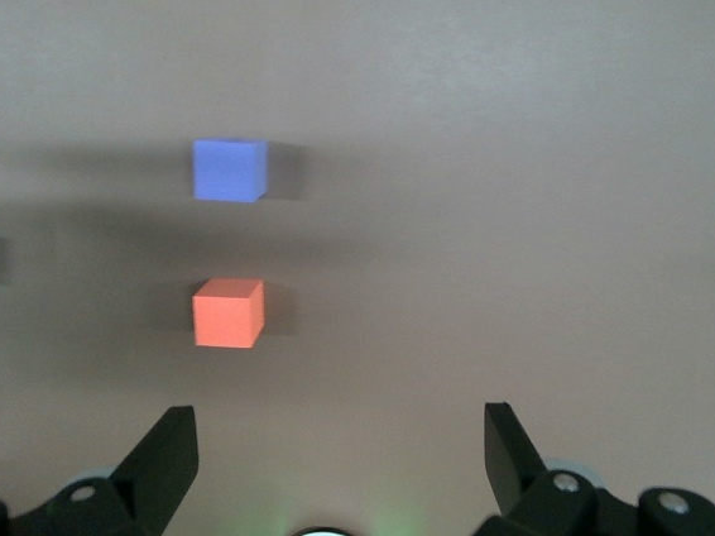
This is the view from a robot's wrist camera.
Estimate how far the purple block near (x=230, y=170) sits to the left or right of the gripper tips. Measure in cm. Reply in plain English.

12.9 cm left, roughly.

